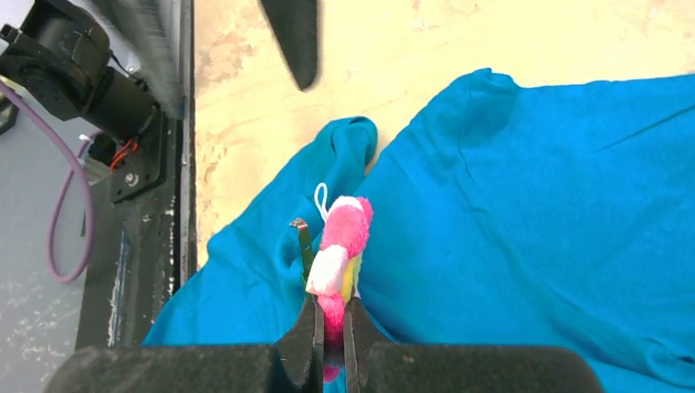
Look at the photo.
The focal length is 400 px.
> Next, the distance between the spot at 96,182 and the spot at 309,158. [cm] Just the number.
29.7
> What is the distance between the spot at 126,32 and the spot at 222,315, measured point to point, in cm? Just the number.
22.2
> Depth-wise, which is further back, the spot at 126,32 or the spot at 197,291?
spot at 197,291
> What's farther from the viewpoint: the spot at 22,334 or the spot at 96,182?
spot at 96,182
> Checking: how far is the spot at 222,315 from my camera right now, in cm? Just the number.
30.2
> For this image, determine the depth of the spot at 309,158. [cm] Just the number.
31.5
